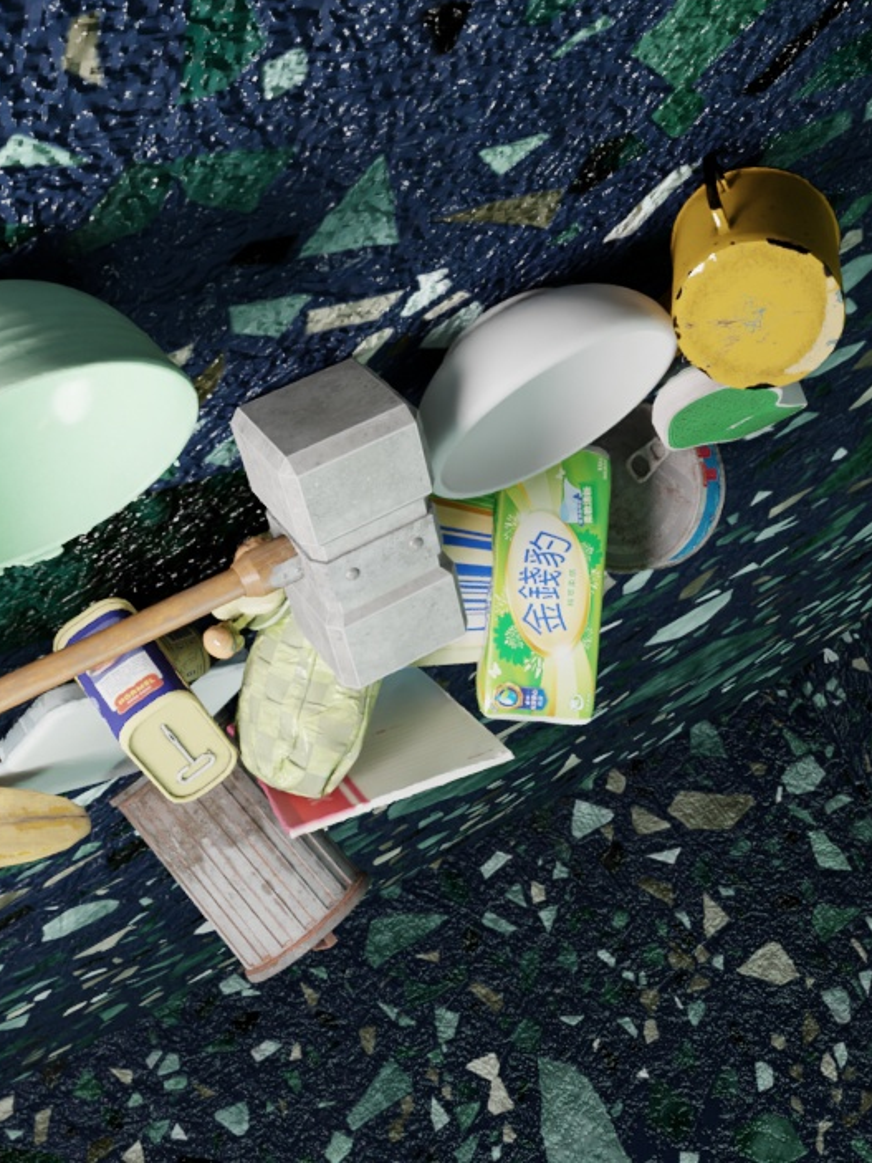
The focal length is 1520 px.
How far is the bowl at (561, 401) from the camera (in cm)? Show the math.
Edges: (423, 441), (671, 317)
Actual size ≈ 16.7 cm
Apparent size = √((671 − 423)² + (441 − 317)²) = 277 px
Distance from the camera = focal length × actual size ÷ apparent size = 1520 × 16.7 ÷ 277 = 91.6 cm
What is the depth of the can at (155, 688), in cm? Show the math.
Edges: (79, 613), (210, 790)
Actual size ≈ 14.1 cm
Apparent size = √((210 − 79)² + (790 − 613)²) = 220 px
Distance from the camera = focal length × actual size ÷ apparent size = 1520 × 14.1 ÷ 220 = 97.4 cm
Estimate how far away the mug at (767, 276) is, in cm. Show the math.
Edges: (756, 166), (756, 388)
Actual size ≈ 12.7 cm
Apparent size = 388 − 166 = 222 px
Distance from the camera = focal length × actual size ÷ apparent size = 1520 × 12.7 ÷ 222 = 87.0 cm
